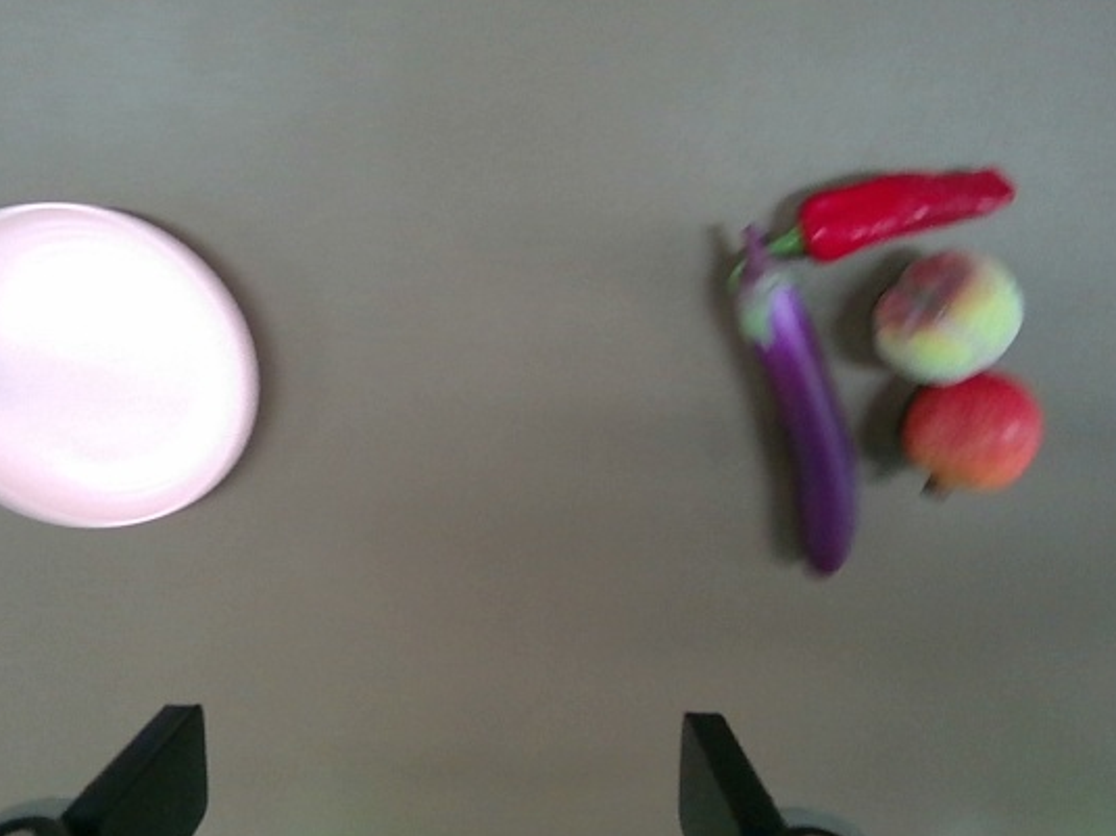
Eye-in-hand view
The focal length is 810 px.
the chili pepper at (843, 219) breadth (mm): 37
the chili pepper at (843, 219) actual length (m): 0.147
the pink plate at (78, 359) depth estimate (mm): 488
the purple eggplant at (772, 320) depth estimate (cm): 48.8
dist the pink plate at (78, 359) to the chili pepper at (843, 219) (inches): 18.4
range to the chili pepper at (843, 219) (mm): 477
